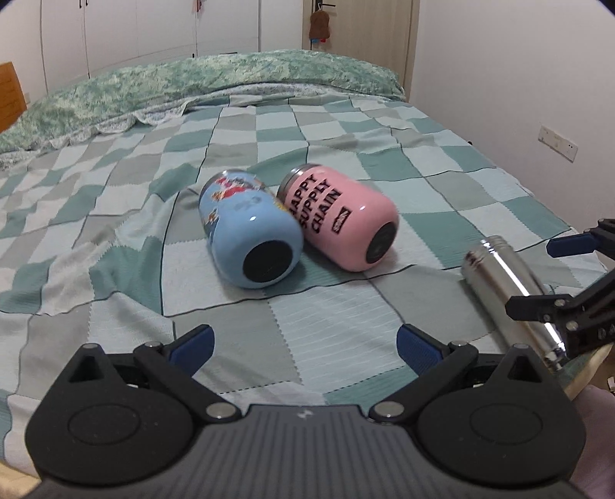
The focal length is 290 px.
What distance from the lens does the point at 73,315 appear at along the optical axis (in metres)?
0.214

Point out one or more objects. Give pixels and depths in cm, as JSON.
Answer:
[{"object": "green quilt", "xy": [191, 84], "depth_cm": 75.0}, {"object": "pink cup", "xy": [338, 218], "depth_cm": 25.1}, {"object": "blue cartoon-print cup", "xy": [250, 234], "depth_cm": 22.6}]

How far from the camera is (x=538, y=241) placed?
0.321 meters

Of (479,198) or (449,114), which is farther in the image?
(449,114)

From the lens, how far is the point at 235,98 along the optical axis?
75.7cm

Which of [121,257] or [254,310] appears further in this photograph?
[121,257]

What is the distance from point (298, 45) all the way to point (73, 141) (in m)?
1.694

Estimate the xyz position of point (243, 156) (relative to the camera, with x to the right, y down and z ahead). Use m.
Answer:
(-0.115, -0.183, 0.500)

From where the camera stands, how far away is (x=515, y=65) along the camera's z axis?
40.24 inches

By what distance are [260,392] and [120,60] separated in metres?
2.305

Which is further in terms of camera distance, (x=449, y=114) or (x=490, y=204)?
(x=449, y=114)

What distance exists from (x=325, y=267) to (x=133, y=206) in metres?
0.305

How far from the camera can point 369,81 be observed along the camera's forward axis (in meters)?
0.888

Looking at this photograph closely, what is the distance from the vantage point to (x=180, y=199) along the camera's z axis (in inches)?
14.34

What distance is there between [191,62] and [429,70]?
1.865m

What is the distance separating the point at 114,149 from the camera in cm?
56.4

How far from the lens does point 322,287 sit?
26.9 cm

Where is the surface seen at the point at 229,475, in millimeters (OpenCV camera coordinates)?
(-14, 41, 41)
